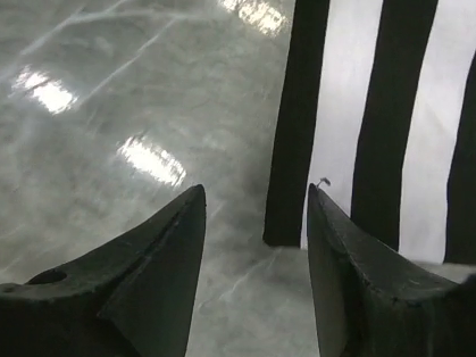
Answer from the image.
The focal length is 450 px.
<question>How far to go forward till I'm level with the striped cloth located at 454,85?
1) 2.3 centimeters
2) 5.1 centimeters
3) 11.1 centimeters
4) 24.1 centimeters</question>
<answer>2) 5.1 centimeters</answer>
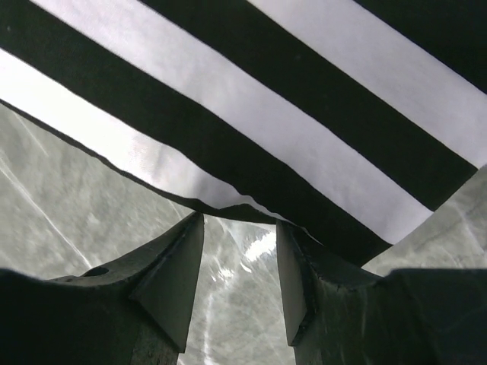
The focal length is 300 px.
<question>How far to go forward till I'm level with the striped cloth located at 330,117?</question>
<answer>0.6 centimeters</answer>
